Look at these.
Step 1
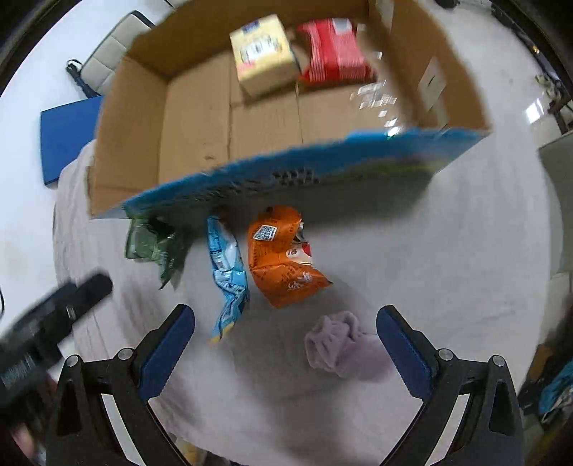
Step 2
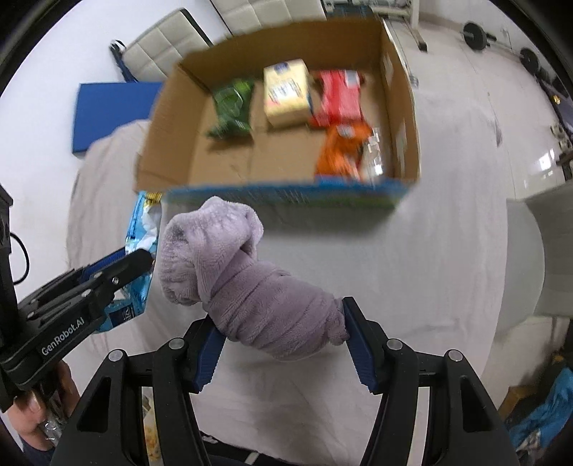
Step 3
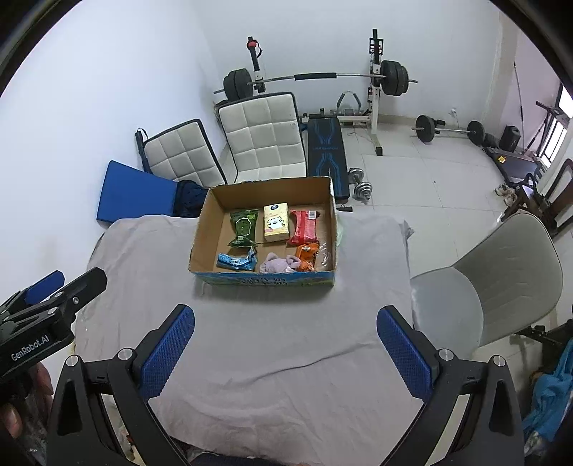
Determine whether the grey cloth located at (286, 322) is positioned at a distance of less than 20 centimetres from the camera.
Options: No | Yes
No

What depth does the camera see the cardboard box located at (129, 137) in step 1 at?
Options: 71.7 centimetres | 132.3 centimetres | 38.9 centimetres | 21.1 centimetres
21.1 centimetres

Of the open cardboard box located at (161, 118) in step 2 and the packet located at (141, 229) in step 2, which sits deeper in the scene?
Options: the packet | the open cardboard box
the open cardboard box

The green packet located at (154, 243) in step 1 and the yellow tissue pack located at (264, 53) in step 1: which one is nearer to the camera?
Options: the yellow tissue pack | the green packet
the yellow tissue pack

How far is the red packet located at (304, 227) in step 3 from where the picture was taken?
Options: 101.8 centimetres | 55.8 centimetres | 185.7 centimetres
55.8 centimetres

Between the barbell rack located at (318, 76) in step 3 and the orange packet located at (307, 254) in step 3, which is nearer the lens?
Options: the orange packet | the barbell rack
the orange packet

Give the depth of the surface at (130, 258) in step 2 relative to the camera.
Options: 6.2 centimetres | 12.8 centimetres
12.8 centimetres

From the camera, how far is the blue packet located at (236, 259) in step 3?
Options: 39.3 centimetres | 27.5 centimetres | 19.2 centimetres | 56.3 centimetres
56.3 centimetres

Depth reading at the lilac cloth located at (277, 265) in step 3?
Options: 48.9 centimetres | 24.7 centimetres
48.9 centimetres

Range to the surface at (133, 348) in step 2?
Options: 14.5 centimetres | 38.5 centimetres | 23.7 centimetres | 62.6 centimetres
38.5 centimetres

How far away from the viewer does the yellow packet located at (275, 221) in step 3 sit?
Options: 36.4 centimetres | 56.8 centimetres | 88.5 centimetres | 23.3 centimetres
56.8 centimetres

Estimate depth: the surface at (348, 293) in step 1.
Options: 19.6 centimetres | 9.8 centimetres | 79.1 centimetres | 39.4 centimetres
19.6 centimetres

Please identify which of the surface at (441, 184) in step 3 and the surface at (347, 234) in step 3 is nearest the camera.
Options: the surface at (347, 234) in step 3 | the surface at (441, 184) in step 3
the surface at (347, 234) in step 3

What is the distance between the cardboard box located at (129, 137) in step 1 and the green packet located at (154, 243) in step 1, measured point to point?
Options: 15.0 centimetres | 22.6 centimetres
15.0 centimetres

